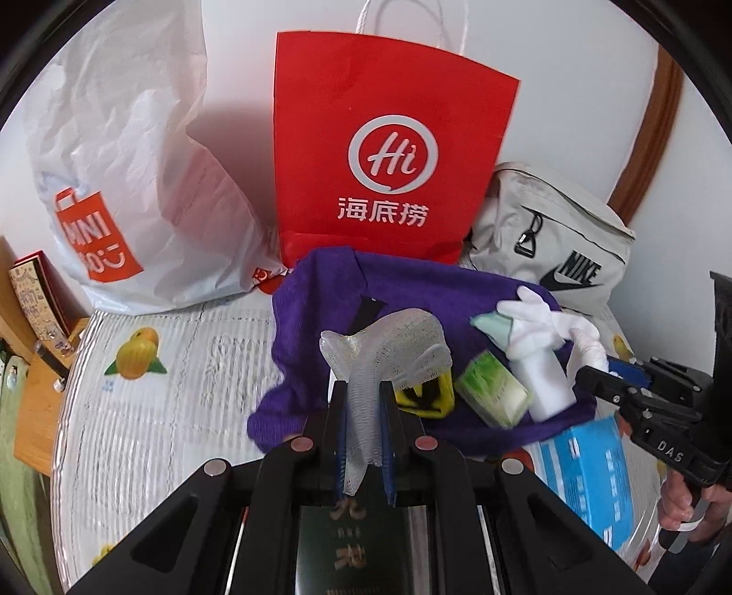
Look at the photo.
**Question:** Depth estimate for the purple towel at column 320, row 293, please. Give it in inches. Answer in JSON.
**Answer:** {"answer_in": 11.7}

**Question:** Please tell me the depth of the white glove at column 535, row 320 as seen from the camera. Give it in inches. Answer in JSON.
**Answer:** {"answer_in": 10.4}

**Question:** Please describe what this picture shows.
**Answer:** A black gripper holds a piece of thin white mesh material above a table with a purple cloth, several small items, and shopping bags standing against a wall.

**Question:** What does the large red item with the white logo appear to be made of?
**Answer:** Paper, most likely.

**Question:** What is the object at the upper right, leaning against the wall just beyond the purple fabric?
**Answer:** It is an off-white Nike bag.

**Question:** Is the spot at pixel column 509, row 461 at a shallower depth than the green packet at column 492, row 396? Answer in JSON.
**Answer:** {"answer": true}

